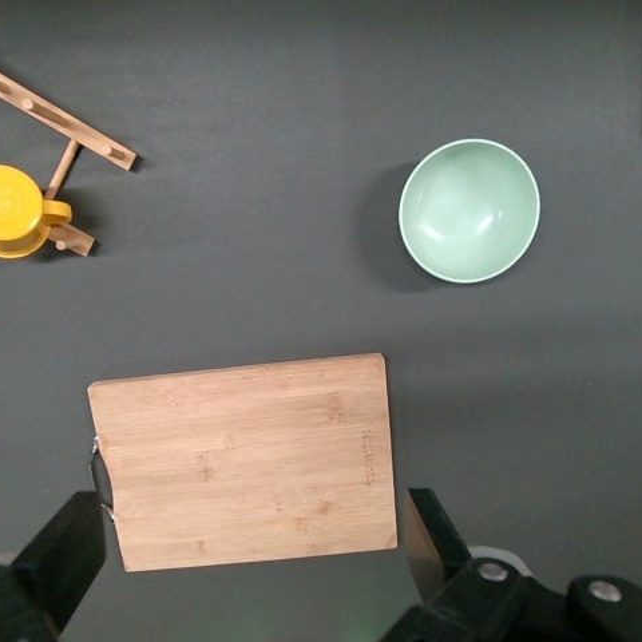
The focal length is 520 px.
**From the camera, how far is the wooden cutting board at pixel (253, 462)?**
59.1 cm

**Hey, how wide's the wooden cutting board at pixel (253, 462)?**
32.3 cm

